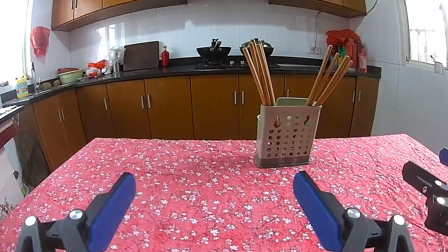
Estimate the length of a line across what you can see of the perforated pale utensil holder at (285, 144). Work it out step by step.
Physical size ≈ 15.5 cm
Edge pixels: (285, 166), (290, 97)
Size in pixels = √((290 - 285)² + (166 - 97)²) = 69 px
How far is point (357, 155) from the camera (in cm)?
41.0
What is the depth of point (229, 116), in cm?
155.4
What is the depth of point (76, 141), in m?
1.456
